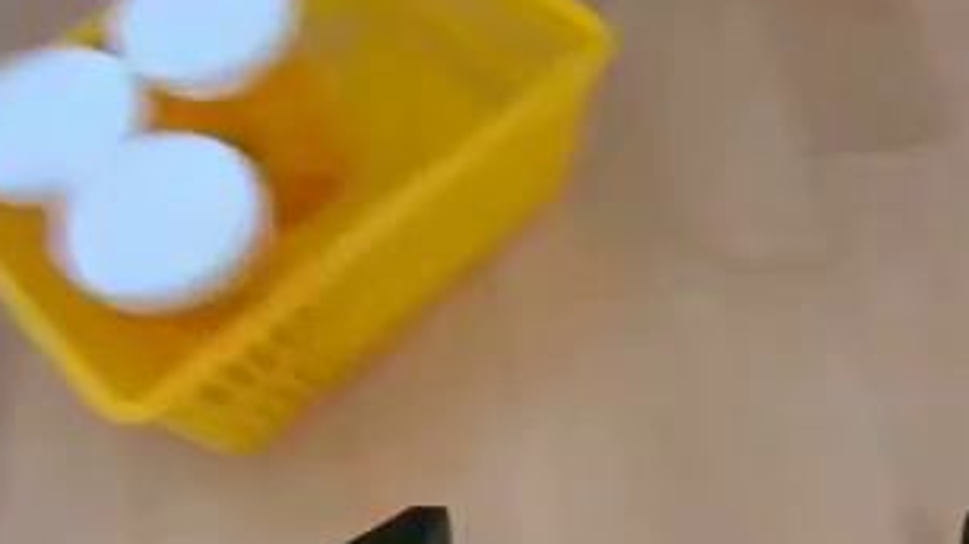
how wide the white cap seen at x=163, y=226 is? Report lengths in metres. It measures about 0.043 m.
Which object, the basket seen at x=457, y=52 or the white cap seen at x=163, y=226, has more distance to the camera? The basket, I'd say.
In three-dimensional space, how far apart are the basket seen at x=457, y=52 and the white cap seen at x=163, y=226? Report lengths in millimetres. 124 mm or so.
